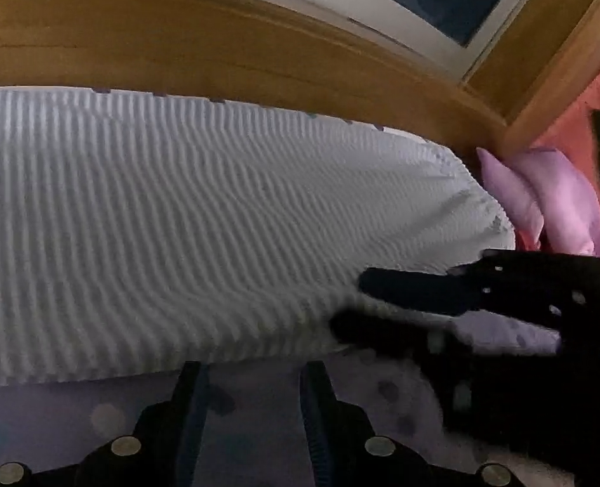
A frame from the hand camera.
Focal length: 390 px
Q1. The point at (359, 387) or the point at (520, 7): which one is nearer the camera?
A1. That would be the point at (359, 387).

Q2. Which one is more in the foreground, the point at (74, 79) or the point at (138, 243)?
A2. The point at (138, 243) is nearer.

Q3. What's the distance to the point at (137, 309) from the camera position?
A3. Estimated at 13.4 cm.

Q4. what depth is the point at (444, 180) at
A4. Close to 35.6 cm.

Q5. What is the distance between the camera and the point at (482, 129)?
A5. Its depth is about 47.8 cm.

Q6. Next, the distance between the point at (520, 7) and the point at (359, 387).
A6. About 58.7 cm.

